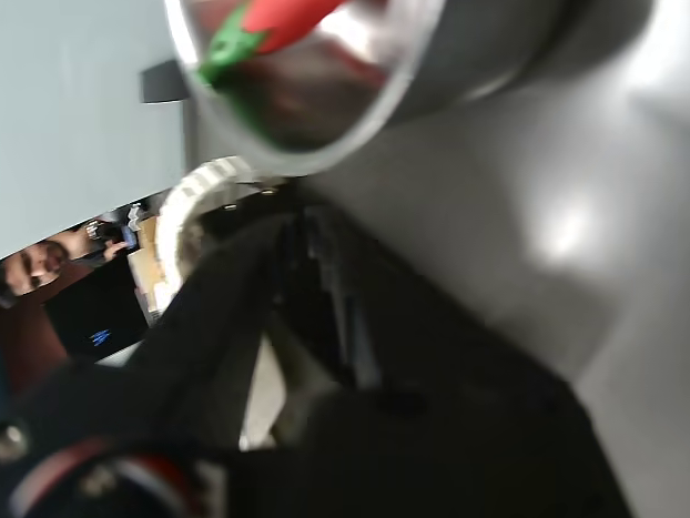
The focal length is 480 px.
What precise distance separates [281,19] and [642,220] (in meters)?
0.196

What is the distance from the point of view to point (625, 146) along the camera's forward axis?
16.9cm

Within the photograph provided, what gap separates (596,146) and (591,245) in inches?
1.89

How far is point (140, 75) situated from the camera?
1.477ft

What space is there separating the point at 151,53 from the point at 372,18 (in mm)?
309

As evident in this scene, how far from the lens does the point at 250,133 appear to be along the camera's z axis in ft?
0.707

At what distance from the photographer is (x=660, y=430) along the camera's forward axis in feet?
0.621

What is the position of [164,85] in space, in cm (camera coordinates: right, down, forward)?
(-19.1, -18.5, 45.4)

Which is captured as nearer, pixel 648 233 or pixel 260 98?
pixel 648 233

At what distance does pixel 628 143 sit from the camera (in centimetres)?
16.6

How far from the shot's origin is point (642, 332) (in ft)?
0.620

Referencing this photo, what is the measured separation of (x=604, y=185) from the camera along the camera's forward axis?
0.185 m

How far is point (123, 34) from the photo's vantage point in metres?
0.407

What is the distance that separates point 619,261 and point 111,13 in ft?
1.581

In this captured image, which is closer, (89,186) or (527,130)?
(527,130)

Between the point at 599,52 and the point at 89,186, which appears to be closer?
the point at 599,52

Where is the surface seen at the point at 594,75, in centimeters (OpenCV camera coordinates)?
(10.7, -7.8, 16.8)

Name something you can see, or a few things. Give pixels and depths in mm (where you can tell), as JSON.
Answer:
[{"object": "chilli", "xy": [288, 13], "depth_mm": 213}, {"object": "pan", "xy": [487, 48]}, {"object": "person", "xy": [32, 270]}]
